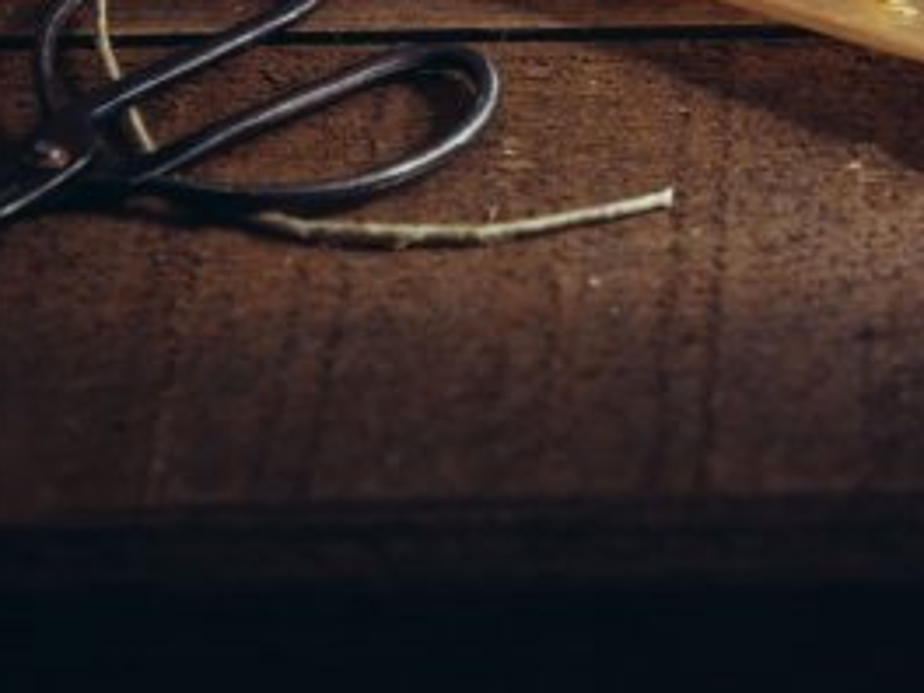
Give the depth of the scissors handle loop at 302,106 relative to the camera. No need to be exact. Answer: ~81 centimeters
